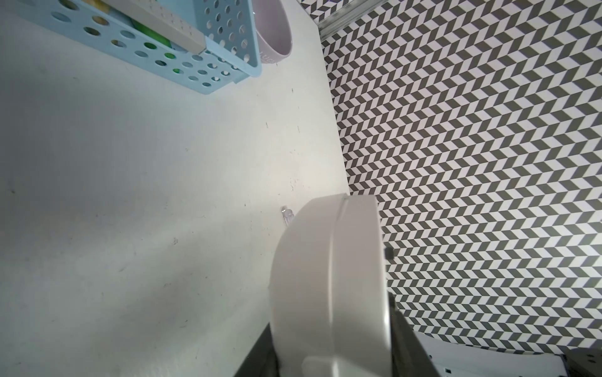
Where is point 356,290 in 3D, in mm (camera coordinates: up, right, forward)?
(-27, 13, 69)

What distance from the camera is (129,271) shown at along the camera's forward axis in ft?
0.58

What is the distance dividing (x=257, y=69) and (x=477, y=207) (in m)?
0.64

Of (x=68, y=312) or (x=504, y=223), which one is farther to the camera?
(x=504, y=223)

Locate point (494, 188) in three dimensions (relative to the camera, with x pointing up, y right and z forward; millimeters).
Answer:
(30, 469, 559)

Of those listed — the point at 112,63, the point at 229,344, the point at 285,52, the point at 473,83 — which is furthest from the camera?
the point at 473,83

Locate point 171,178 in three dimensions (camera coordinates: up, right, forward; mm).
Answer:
(21, -150, 217)

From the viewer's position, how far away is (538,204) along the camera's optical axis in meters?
0.52

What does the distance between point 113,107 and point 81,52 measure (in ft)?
0.13

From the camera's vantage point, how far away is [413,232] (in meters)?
0.67

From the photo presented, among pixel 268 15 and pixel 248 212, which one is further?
pixel 268 15

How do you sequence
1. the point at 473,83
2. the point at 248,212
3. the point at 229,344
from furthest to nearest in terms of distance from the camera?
the point at 473,83
the point at 248,212
the point at 229,344

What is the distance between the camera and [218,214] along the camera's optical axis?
258 millimetres

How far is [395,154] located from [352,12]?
40.6 cm

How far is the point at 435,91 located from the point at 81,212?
72.0cm

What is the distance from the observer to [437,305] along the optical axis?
67.8 cm

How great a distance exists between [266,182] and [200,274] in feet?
0.53

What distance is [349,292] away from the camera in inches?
2.71

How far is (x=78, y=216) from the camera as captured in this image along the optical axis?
15.7cm

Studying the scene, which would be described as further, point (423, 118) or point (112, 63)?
point (423, 118)

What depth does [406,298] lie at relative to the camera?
718mm

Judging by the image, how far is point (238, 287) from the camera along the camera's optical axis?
26.9 cm

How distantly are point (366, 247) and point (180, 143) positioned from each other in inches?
9.41
